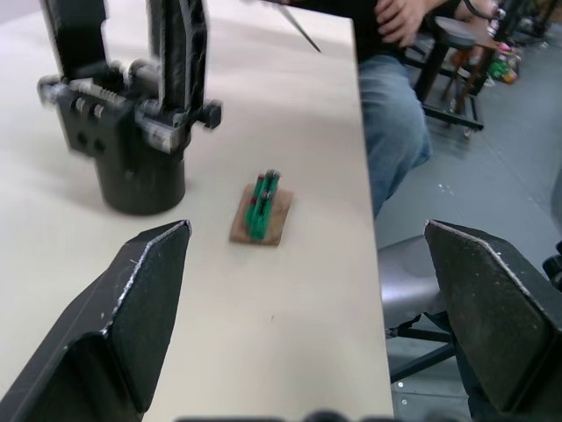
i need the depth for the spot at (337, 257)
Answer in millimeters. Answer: About 184 millimeters
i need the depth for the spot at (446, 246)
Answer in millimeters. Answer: About 84 millimeters
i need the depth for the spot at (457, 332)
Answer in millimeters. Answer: About 85 millimeters
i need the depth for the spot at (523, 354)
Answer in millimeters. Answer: About 63 millimeters
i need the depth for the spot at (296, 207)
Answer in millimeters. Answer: About 210 millimeters
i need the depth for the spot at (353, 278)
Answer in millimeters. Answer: About 175 millimeters
